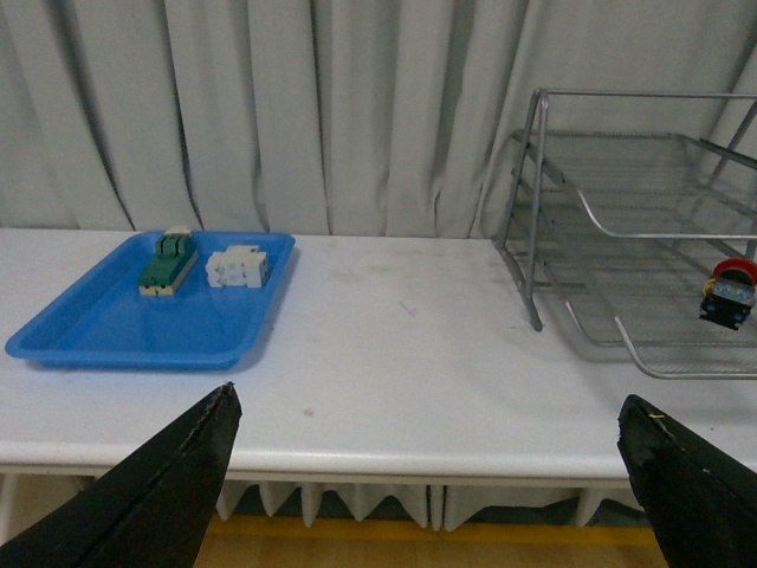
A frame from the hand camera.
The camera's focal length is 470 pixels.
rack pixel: <593, 214>
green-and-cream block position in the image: <166, 262>
